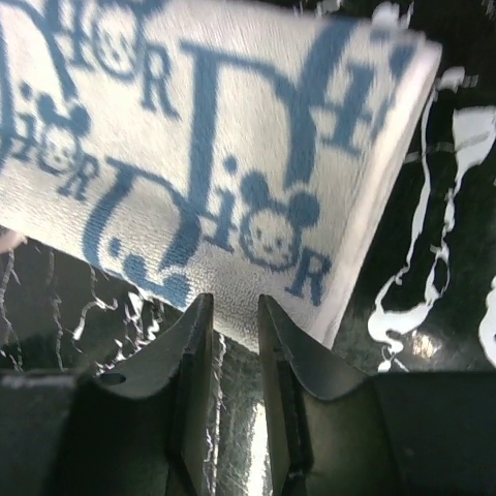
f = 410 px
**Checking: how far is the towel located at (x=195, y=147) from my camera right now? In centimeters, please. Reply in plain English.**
The towel lies at roughly 15.3 cm from the camera.

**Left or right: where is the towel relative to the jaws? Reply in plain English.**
In this image, the towel sits on the gripper's left.

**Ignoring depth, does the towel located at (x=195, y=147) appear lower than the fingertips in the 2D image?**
No.

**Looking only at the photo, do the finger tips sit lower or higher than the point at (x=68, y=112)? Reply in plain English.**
The finger tips are lower in the photo.

